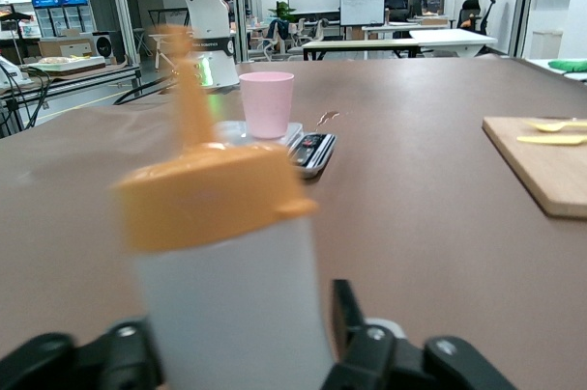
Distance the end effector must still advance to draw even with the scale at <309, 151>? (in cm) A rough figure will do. Roughly 36 cm.
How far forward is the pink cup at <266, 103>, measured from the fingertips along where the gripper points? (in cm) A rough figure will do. Roughly 35 cm.
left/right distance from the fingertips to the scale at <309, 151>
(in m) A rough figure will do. 0.04 m right.
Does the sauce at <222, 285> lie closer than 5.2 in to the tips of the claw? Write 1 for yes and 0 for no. 1
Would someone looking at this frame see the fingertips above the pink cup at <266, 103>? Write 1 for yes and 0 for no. 0.
